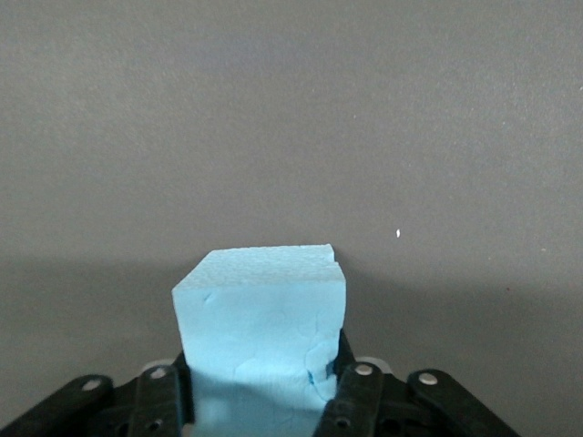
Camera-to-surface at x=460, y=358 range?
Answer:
Close to 7.3 inches.
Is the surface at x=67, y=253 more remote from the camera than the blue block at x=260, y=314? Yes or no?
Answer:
Yes.
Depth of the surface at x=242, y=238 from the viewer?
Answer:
I'd say 7.0 inches.
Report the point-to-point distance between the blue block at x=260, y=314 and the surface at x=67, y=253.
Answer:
They're about 4.7 inches apart.
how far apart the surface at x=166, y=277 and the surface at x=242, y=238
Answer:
Roughly 1.7 inches in a straight line.
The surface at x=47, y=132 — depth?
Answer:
About 6.9 inches.
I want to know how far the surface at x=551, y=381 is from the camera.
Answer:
7.3 inches, roughly.
